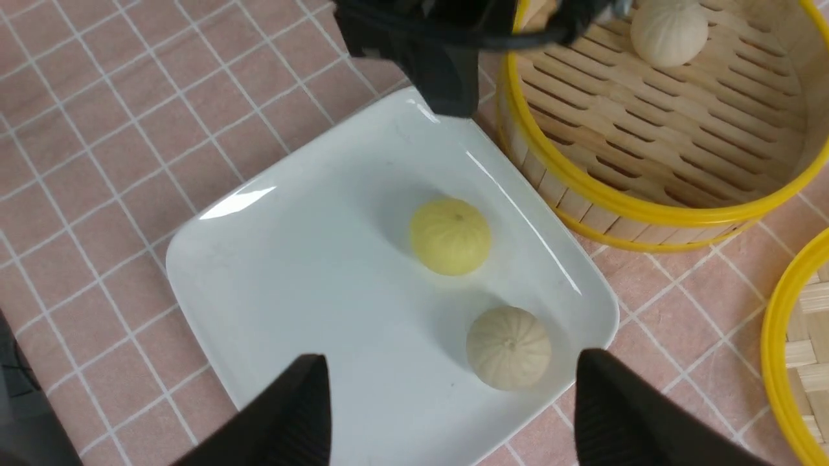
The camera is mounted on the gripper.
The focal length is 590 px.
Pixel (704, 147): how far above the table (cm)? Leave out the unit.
2.5
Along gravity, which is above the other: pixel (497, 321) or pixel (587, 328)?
pixel (497, 321)
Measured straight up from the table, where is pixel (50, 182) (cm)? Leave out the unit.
0.0
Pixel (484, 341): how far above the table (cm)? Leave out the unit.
3.9
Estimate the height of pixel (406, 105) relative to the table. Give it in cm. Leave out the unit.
1.5
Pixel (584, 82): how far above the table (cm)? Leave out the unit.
2.8
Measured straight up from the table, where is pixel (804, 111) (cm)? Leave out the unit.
3.7
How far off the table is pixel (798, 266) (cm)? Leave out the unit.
1.6
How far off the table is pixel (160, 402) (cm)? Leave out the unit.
0.0
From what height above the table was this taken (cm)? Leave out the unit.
40.3
